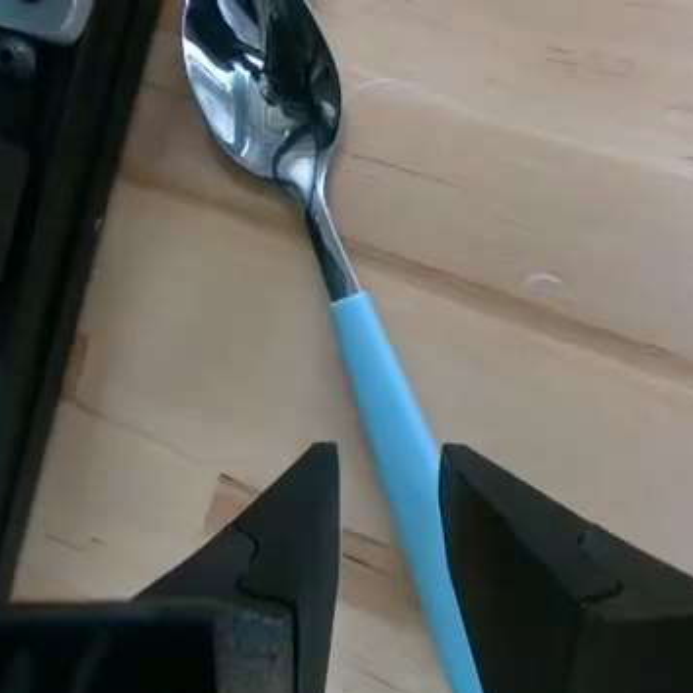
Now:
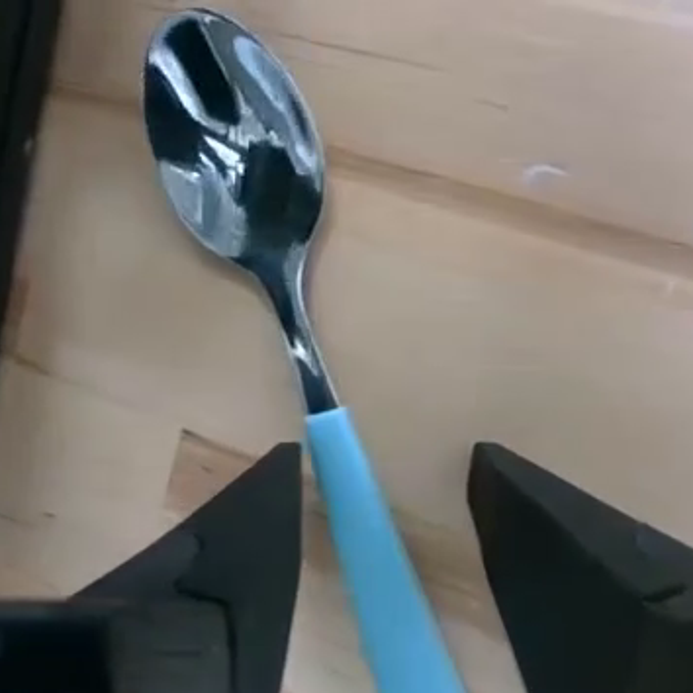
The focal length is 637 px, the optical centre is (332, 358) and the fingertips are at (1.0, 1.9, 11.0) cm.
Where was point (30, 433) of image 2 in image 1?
[83, 468]
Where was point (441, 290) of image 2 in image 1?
[450, 368]
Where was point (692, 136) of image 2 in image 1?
[666, 260]
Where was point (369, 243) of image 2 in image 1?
[392, 325]
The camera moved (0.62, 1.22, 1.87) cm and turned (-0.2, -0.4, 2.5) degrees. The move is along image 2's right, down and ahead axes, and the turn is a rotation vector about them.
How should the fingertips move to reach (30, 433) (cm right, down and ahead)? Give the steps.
Match in image 1: (83, 468)
Lens distortion: small
Without the rotation = (83, 468) rotated by (0.2, 0.4, -2.5) degrees = (93, 476)
Shift in x = 93 - 30 = 63 px
Pixels from centre = 93 - 332 = -239 px
Depth = (focal length * move right - pixels from centre * move ahead) / shift = (637 * 0.62 - (-239) * 1.87) / 63 = (394.94 - (-446.93)) / 63 = 841.87 / 63 = 13.4 cm
Right of the camera = (x - centre x) * depth / focal length = (30 - 332) * 13.4 / 637 = -6.4 cm
Down from the camera = (y - centre y) * depth / focal length = (433 - 358) * 13.4 / 637 = 1.6 cm
Offset = (right, down, depth) - fingertips = (-6.4, 1.6, 13.4) - (1.0, 1.9, 11.0) = (-7.4, -0.3, 2.4) cm
Between the fingers? no
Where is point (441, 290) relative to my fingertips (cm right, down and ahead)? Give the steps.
Match in image 1: (450, 368)
Lens distortion: small
Without the rotation = (450, 368) rotated by (0.2, 0.4, -2.5) degrees = (455, 361)
Shift in y = 361 - 290 = 71 px
Pixels from centre = 361 - 358 = 3 px
Depth = (focal length * move down - pixels from centre * move ahead) / shift = (637 * 1.22 - 3 * 1.87) / 71 = (777.14 - 5.61) / 71 = 771.53 / 71 = 10.9 cm
Right of the camera = (x - centre x) * depth / focal length = (441 - 332) * 10.9 / 637 = 1.9 cm
Down from the camera = (y - centre y) * depth / focal length = (290 - 358) * 10.9 / 637 = -1.2 cm
Offset = (right, down, depth) - fingertips = (1.9, -1.2, 10.9) - (1.0, 1.9, 11.0) = (0.9, -3.1, -0.1) cm
Between the fingers? no
